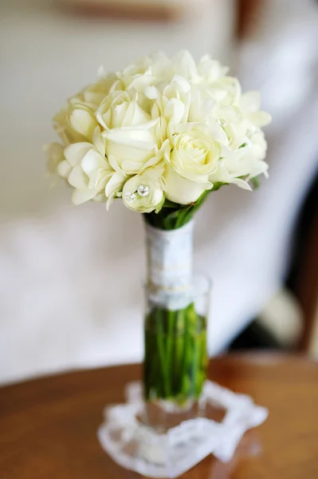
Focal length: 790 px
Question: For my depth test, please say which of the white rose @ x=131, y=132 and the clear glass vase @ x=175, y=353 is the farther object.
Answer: the clear glass vase

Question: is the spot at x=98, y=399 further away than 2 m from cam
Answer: no

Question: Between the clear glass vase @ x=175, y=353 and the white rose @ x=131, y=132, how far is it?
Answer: about 0.235 m

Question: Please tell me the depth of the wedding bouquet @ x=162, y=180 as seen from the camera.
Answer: about 0.652 m

